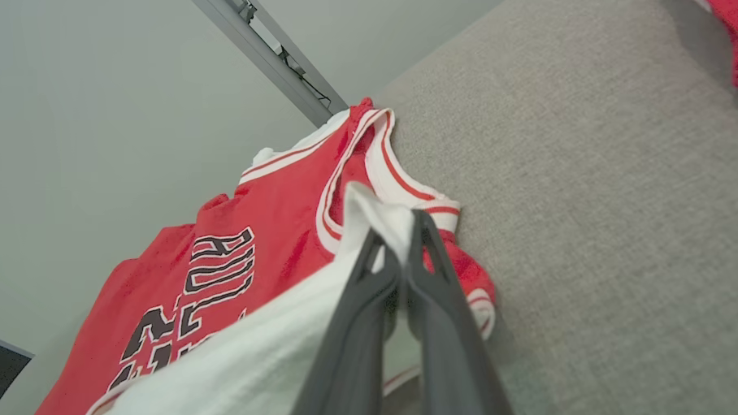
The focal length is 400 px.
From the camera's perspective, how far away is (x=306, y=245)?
10.07 inches

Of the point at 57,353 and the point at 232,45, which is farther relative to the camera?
the point at 232,45

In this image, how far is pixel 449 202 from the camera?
192 mm

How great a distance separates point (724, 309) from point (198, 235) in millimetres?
361

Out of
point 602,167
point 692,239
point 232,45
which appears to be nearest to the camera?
point 692,239

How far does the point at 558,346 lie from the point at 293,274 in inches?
6.23

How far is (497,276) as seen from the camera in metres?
0.156

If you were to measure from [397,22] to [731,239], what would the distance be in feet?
2.030

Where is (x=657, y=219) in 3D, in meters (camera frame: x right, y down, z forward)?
(0.101, 0.004, 0.129)

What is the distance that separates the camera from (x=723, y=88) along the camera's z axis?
5.59 inches

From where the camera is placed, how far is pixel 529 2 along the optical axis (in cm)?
30.5

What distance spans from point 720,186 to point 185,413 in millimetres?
184

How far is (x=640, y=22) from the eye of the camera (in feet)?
0.647

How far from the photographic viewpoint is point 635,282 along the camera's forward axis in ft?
0.401

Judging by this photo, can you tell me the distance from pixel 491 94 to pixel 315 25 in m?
0.487

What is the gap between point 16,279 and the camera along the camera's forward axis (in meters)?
0.908

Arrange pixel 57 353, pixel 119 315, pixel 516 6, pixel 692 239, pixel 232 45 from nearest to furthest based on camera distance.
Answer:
1. pixel 692 239
2. pixel 516 6
3. pixel 119 315
4. pixel 57 353
5. pixel 232 45

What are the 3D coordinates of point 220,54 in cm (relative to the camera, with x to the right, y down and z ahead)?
(-23.9, -24.8, 66.5)

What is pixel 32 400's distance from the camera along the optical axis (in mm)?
466

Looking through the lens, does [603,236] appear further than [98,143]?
No

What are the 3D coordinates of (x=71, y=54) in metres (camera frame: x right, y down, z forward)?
(-0.462, -0.240, 0.648)

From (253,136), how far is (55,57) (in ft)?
1.030

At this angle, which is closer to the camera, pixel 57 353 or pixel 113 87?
pixel 57 353
